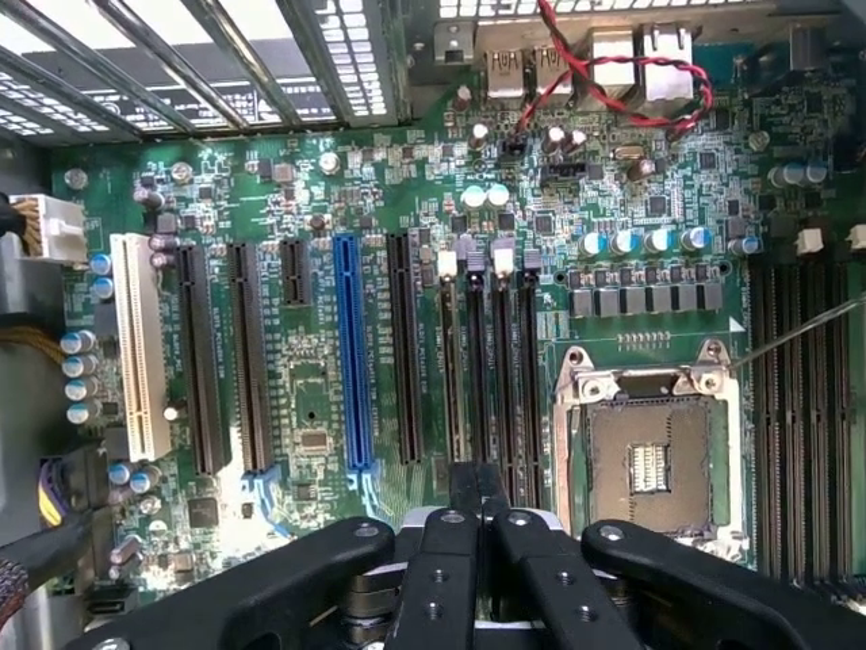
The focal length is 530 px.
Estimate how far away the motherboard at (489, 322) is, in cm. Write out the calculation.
Real size ≈ 27.2 cm
Endpoints: (72, 352), (754, 304)
Apparent size = sqrt((754 - 72)^2 + (352 - 304)^2) = 684 px
Distance from the camera = focal length * real size / apparent size = 530 * 27.2 / 684 = 21.1 cm
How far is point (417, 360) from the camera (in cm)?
21.2
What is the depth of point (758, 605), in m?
0.08
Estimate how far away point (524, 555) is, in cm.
9.6
